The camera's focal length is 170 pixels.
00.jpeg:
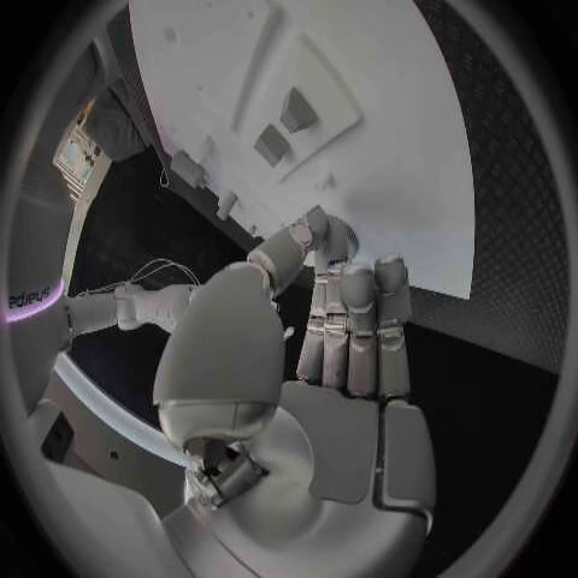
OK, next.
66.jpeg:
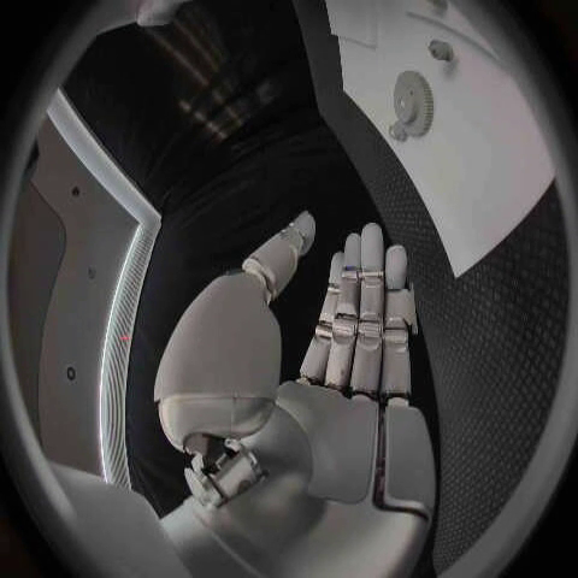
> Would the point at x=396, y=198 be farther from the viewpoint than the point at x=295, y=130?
no
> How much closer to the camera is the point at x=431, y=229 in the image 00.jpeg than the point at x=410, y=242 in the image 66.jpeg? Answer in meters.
0.126
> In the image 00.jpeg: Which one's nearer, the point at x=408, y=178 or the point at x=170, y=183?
point at x=408, y=178
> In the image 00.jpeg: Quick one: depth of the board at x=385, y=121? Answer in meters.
0.064
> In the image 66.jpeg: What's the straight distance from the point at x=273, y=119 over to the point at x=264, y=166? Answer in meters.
0.391
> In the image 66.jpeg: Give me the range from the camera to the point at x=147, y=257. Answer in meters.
1.365
